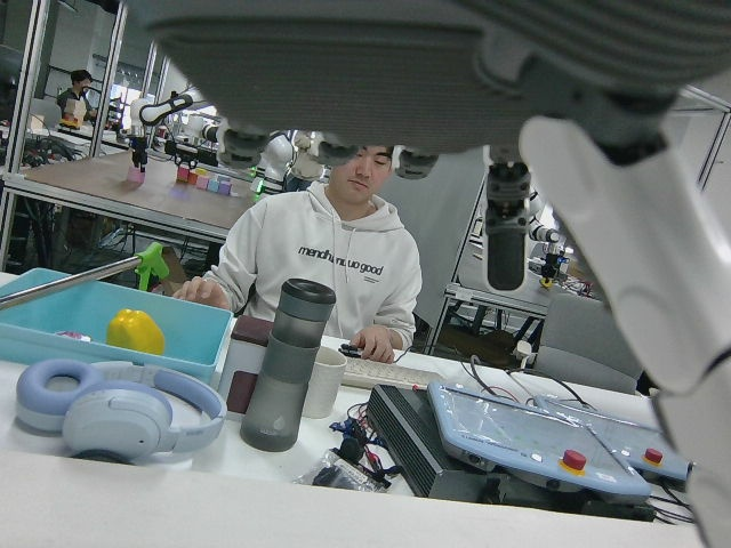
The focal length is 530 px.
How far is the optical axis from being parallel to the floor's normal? 77 degrees.
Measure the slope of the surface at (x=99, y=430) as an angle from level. 85 degrees.
